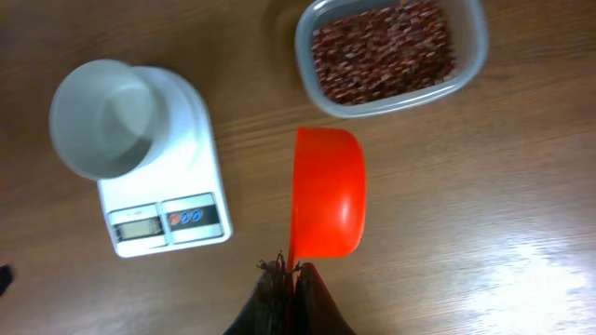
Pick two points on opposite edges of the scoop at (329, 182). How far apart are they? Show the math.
True span ≈ 5.0 cm
Edges: (325, 256), (333, 128)
Span in the image = √((333 − 325)² + (256 − 128)²) = 128 px
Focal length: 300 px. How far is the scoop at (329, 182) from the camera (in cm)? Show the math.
Depth = focal length × true span / span in the image = 300 × 5.0 / 128 = 11.7 cm
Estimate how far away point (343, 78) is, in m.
0.299
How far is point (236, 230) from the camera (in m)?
0.372
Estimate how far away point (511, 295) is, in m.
0.328
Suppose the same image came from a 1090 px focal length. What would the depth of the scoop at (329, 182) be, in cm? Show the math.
Depth = focal length × true span / span in the image = 1090 × 5.0 / 128 = 42.6 cm
